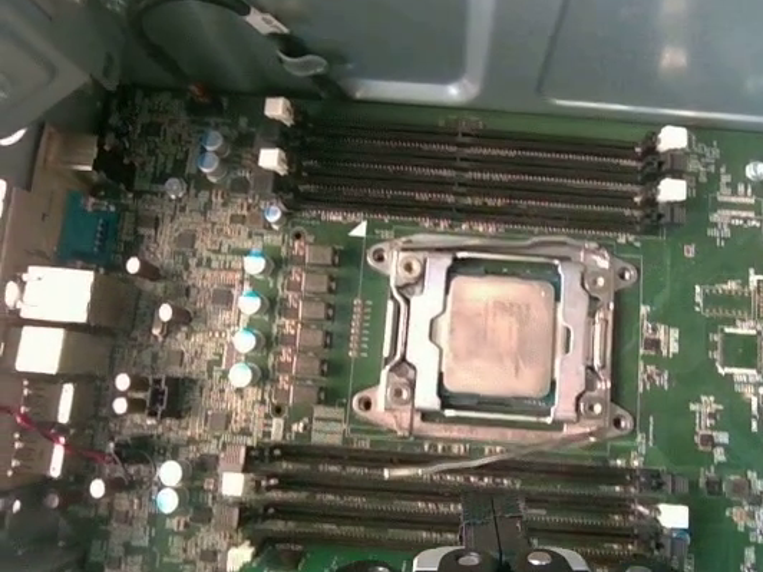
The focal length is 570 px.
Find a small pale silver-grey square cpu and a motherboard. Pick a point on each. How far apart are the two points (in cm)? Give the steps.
Small pale silver-grey square cpu: pixel (495, 339), depth ≈ 20.5 cm
Motherboard: pixel (409, 311), depth ≈ 21.0 cm
Difference across the image ≈ 3.3 cm
Depth difference = 21.0 - 20.5 = 0.5 cm
Straight-line distance = sqrt(difference across the image^2 + depth difference^2) = sqrt(3.3^2 + 0.5^2) = 3.3 cm
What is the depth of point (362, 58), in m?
0.208
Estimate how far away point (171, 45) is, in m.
0.196
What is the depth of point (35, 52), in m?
0.158
